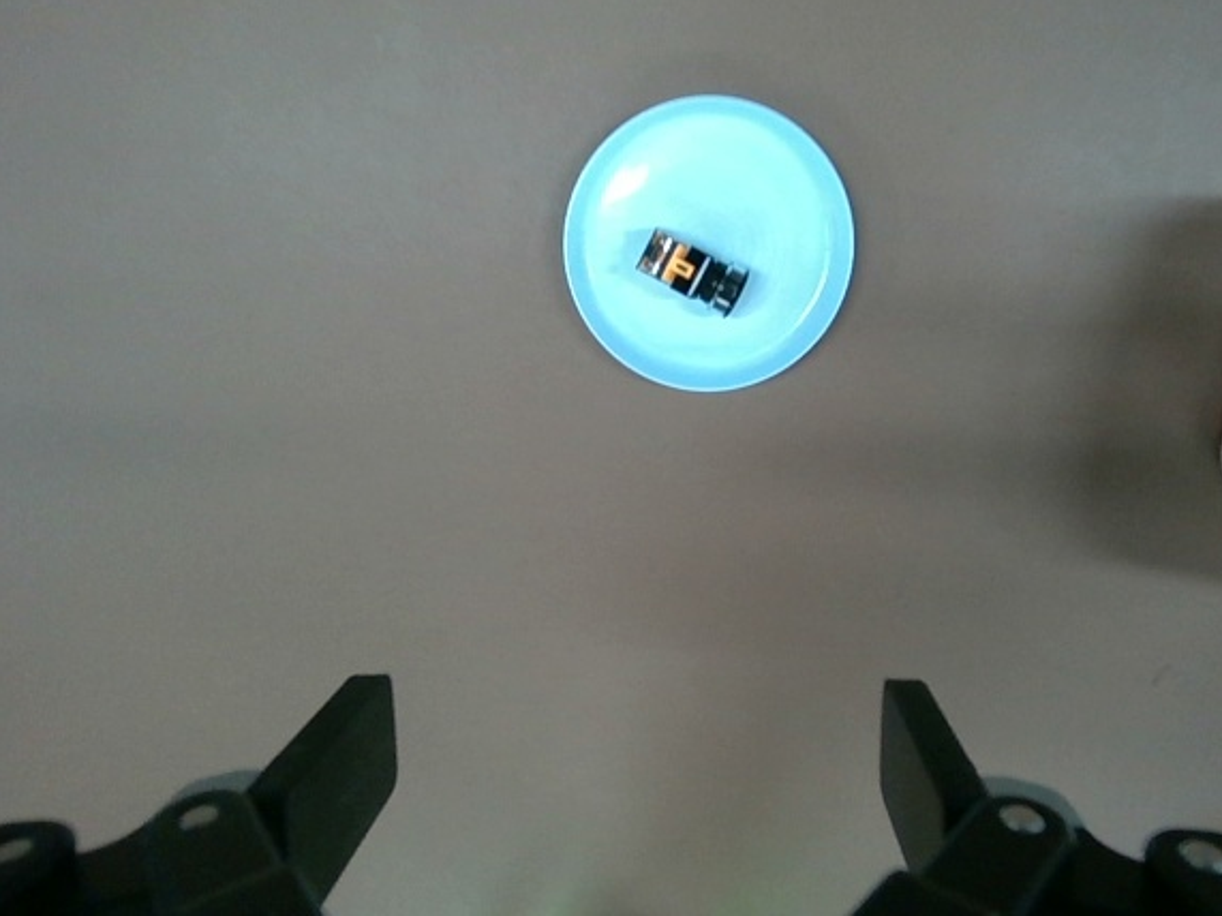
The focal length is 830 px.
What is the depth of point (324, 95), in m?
0.536
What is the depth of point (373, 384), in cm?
57.8
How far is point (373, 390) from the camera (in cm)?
57.9
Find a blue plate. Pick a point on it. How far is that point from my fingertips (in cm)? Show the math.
Where the fingertips would meet: at (637, 725), depth ~ 16.4 cm
Blue plate: at (709, 242), depth ~ 54.5 cm
Forward = object depth - fingertip depth = 54.5 - 16.4 = 38.1 cm
Right of the fingertips ~ 2.3 cm
Down from the fingertips ~ -17.3 cm
Distance = sqrt(forward**2 + right**2 + down**2) = sqrt(38.1**2 + 2.3**2 + (-17.3)**2) = 41.9 cm
